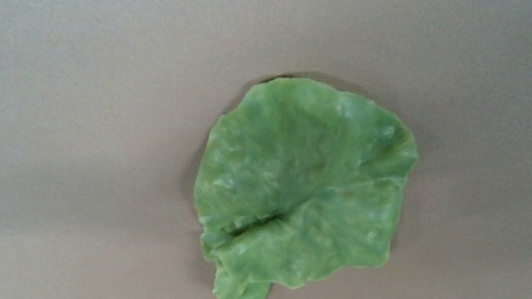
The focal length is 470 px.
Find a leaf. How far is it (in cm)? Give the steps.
Pixel: (306, 164)
Edges: (203, 232), (408, 130)
Size in pixels = √((408 − 203)² + (232 − 130)²) = 229 px
Real size ≈ 10.8 cm
Depth = focal length × real size / size in pixels = 470 × 10.8 / 229 = 22.2 cm
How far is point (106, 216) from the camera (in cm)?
24.4
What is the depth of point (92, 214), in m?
0.244
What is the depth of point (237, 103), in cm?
20.8
